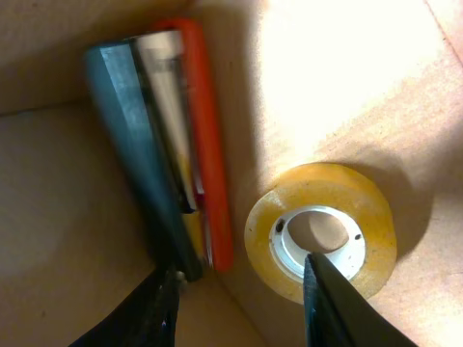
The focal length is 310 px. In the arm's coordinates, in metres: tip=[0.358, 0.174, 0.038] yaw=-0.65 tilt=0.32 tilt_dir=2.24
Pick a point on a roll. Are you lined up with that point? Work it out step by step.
Roll: pixel (324, 201)
Where the gripper would land: (256, 231)
Gap right in the image ≈ 0.024 m
Gap up in the image ≈ 0.017 m
Image right, in the arm's axes = (cos(yaw), sin(yaw)) = (cos(-0.65), sin(-0.65)) = (0.796, -0.605)
Image up, in the arm's axes = (-sin(yaw), cos(yaw)) = (0.605, 0.796)
Move = gap right × image right + gap up × image up = 0.024 × (0.796, -0.605) + 0.017 × (0.605, 0.796) = (0.029, -0.001) m
Goal = tip + move = (0.358, 0.174) + (0.029, -0.001) = (0.387, 0.173) m
Length of the move = √(0.029² + (-0.001)²) = 0.029 m
Lined up (within 0.02 m)? 0.029 ≥ 0.02, so no
